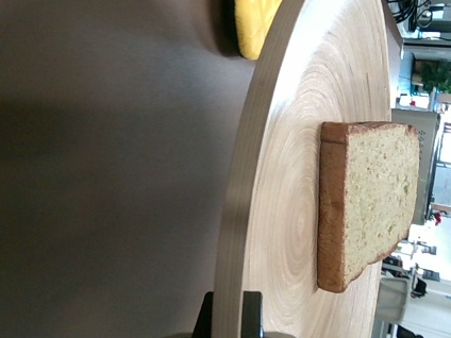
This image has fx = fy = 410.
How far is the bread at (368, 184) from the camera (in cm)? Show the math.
Real size ≈ 9.4 cm
Endpoints: (366, 266), (370, 122)
Apparent size = √((370 − 366)² + (266 − 122)²) = 144 px
Depth = focal length × real size / apparent size = 410 × 9.4 / 144 = 26.8 cm
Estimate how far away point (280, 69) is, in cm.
14.2
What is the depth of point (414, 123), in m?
0.870
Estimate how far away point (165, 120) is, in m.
0.302
